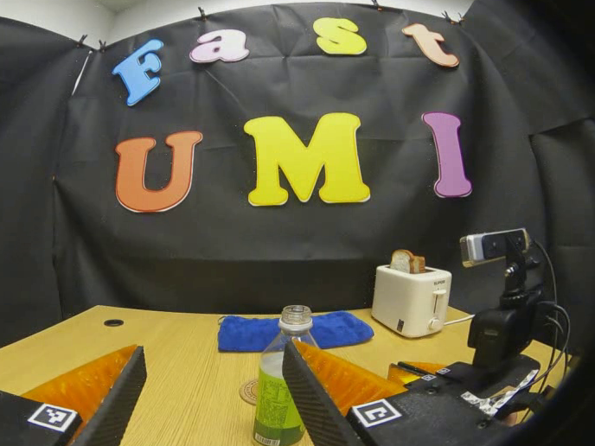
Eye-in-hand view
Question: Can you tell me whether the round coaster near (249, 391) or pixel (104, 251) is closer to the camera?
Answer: the round coaster near (249, 391)

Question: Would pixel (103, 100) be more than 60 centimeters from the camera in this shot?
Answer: yes

